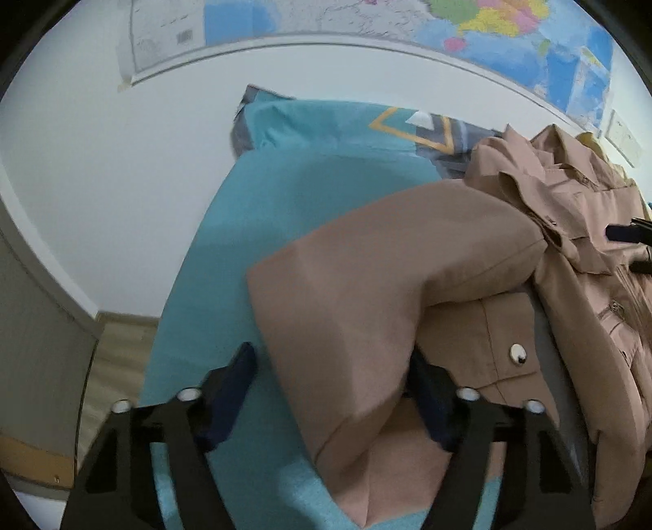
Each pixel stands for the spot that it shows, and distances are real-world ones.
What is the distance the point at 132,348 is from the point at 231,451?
3.868 feet

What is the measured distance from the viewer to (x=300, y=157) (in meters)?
0.28

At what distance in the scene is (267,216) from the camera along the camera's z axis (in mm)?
198

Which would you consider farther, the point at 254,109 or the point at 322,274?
the point at 254,109

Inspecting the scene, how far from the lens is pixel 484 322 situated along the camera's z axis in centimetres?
11.4

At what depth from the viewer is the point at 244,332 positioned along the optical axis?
13.1 centimetres

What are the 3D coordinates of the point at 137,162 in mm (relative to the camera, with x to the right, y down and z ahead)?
(-434, -272, 409)

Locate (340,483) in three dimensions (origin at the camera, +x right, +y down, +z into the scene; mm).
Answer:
(6, 81, 76)

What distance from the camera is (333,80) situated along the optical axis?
1.000 ft

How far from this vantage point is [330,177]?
0.24m

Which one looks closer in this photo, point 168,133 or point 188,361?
point 188,361

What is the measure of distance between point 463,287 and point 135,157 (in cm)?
64.7

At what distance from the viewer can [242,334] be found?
13.0 centimetres

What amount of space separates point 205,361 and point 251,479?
0.216 ft

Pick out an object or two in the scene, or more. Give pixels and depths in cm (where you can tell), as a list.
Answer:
- white wall (122,162)
- teal bed sheet (285,212): 20.2 cm
- map (448,32)
- large tan coat (529,253)
- cupboard (36,347)
- wooden floor (118,347): 86.9 cm

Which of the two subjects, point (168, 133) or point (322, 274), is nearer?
point (322, 274)

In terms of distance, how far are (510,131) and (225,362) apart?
484 mm

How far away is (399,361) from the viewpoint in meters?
0.09
